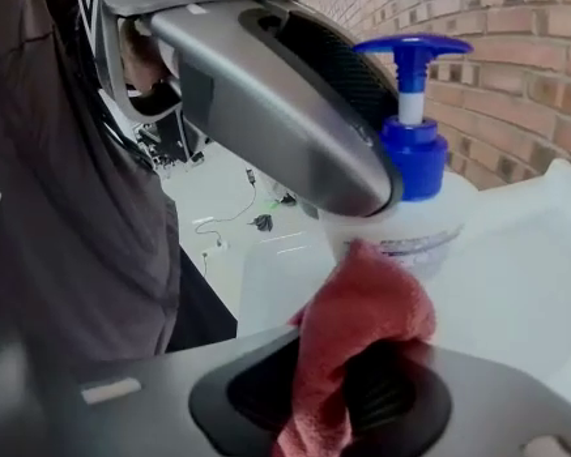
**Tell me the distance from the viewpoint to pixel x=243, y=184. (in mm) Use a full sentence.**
The estimated depth of pixel x=243, y=184 from the camera is 2176 millimeters.

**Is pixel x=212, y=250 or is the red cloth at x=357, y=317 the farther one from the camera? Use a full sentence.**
From the camera's viewpoint, the farther of pixel x=212, y=250 and the red cloth at x=357, y=317 is pixel x=212, y=250.

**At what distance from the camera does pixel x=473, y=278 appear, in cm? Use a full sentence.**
Pixel x=473, y=278 has a depth from the camera of 12.7 centimeters.

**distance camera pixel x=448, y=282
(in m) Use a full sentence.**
The z-distance from the camera to pixel x=448, y=282 is 0.133 meters.

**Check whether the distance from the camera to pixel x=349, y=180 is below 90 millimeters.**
yes

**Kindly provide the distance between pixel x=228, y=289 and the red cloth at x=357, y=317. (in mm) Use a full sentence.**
The distance from pixel x=228, y=289 to the red cloth at x=357, y=317 is 1275 millimeters.

